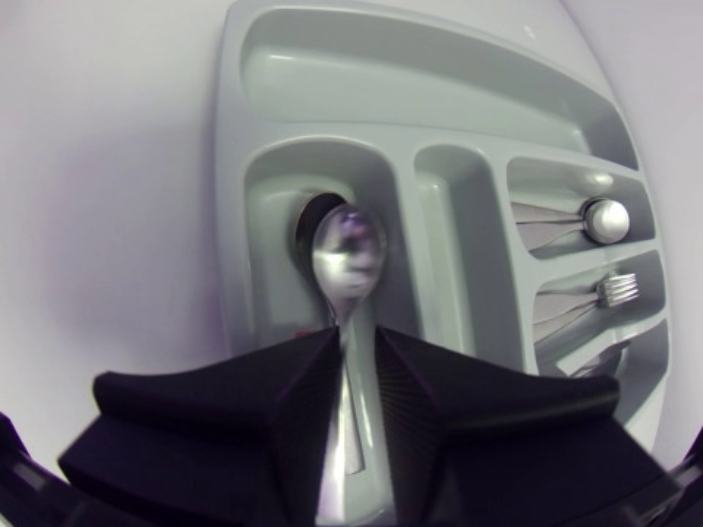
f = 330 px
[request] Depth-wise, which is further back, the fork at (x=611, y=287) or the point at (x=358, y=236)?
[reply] The fork at (x=611, y=287).
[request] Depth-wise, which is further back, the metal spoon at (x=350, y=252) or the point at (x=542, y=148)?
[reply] The point at (x=542, y=148).
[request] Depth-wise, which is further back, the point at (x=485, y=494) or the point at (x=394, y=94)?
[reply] The point at (x=394, y=94).
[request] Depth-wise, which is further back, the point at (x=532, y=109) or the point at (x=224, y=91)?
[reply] The point at (x=532, y=109).
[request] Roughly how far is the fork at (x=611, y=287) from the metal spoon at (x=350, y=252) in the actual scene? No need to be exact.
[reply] ~25 cm.
